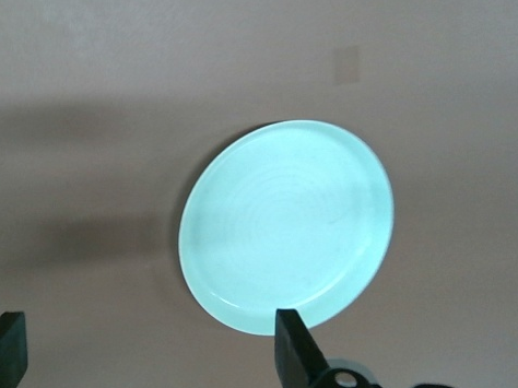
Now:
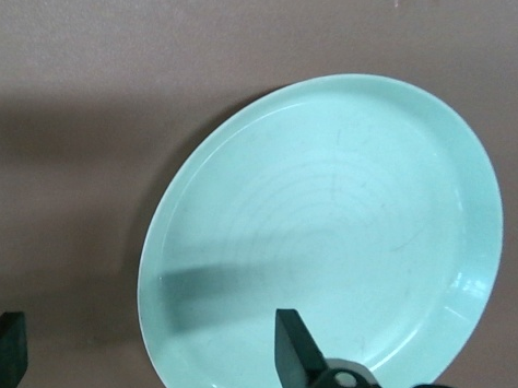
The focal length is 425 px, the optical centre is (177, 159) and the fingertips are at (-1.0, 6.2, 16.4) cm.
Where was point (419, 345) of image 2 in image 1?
[344, 283]
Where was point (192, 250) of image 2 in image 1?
[209, 215]
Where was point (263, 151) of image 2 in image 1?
[253, 160]
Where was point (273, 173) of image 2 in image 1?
[259, 172]
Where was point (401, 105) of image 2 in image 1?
[335, 138]
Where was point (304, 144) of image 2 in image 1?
[277, 156]
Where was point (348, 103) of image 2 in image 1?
[304, 135]
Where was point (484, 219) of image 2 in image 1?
[383, 207]
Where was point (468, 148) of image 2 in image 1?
[374, 165]
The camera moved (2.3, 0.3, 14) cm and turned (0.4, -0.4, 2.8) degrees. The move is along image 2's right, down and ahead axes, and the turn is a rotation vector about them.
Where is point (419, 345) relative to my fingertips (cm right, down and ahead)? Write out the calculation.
Same point in image 1: (344, 283)
Lens distortion: small
Without the rotation = (344, 283) rotated by (-0.4, 0.4, -2.8) degrees = (354, 278)
Disparity in y = 278 - 345 = -67 px
Pixels from centre = 278 - 159 = 119 px
Depth = (focal length * move down - pixels from centre * move ahead) / disparity = (425 * 0.3 - 119 * 14) / (-67) = (127.5 - 1666) / (-67) = -1538.5 / (-67) = 23.0 cm
Right of the camera ≈ 13.3 cm
Down from the camera ≈ 10.2 cm
From the fingertips = (right, down, depth) - fingertips = (13.3, 10.2, 23.0) - (-1.0, 6.2, 16.4) = (14.3, 4.0, 6.6) cm
Between the fingers? no
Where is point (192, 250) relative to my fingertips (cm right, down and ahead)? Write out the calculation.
Same point in image 1: (209, 215)
Lens distortion: small
Without the rotation = (209, 215) rotated by (-0.4, 0.4, -2.8) degrees = (215, 216)
Disparity in y = 216 - 250 = -34 px
Pixels from centre = 216 - 159 = 57 px
Depth = (focal length * move down - pixels from centre * move ahead) / disparity = (425 * 0.3 - 57 * 14) / (-34) = (127.5 - 798) / (-34) = -670.5 / (-34) = 19.7 cm
Right of the camera = (x - centre x) * depth / focal length = (192 - 177) * 19.7 / 425 = 0.7 cm
Down from the camera = (y - centre y) * depth / focal length = (250 - 159) * 19.7 / 425 = 4.2 cm
From the fingertips = (right, down, depth) - fingertips = (0.7, 4.2, 19.7) - (-1.0, 6.2, 16.4) = (1.7, -2.0, 3.3) cm
Between the fingers? no
